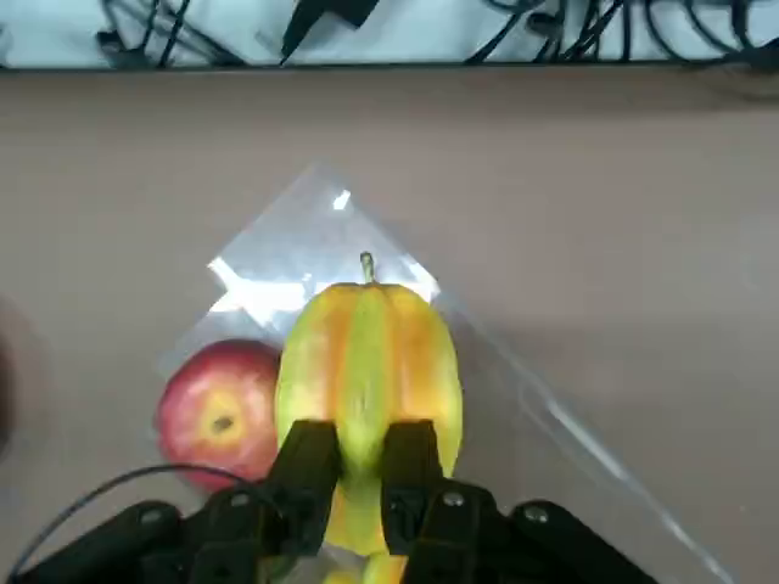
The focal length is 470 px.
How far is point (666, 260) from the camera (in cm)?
36.6
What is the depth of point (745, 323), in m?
0.363
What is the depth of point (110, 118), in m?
0.384
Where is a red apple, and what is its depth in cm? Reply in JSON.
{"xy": [214, 410], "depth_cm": 22.0}
